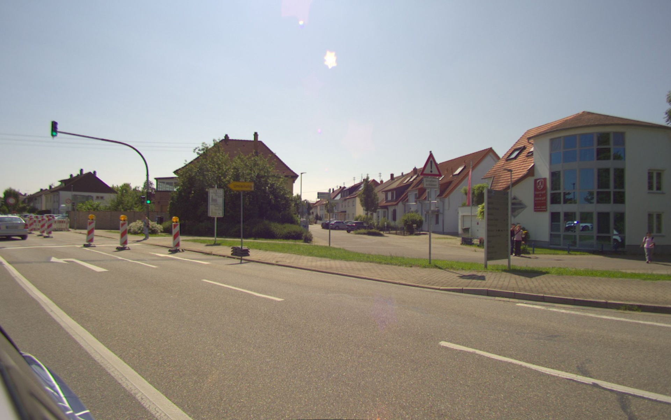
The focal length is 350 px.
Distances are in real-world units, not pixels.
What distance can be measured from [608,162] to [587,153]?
133 centimetres

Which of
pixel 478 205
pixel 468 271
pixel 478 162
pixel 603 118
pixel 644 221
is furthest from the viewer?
pixel 478 162

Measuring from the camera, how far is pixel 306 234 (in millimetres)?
25651

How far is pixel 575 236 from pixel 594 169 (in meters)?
4.46

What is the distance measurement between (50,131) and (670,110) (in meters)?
30.1

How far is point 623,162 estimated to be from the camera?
22748 millimetres

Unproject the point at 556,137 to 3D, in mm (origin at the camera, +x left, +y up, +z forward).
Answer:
(-15959, 4877, 24602)

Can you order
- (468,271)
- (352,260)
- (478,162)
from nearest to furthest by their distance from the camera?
(468,271)
(352,260)
(478,162)

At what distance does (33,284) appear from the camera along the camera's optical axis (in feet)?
24.9

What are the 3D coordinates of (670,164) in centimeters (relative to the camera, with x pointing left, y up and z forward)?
(-2270, 286, 2328)

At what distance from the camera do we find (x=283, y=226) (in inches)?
1158

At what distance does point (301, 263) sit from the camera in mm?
11970

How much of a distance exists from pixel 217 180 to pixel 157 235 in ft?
21.7

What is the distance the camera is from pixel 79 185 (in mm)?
72451

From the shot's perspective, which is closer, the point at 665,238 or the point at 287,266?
the point at 287,266

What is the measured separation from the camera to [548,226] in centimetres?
2516

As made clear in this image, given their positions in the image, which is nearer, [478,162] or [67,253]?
[67,253]

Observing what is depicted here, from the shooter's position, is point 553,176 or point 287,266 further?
point 553,176

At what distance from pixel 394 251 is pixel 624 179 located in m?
15.9

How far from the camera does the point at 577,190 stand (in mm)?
23559

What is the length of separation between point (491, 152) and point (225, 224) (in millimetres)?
30609

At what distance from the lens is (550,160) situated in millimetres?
25206

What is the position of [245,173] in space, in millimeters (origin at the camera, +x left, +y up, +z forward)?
(7470, 3015, 30730)
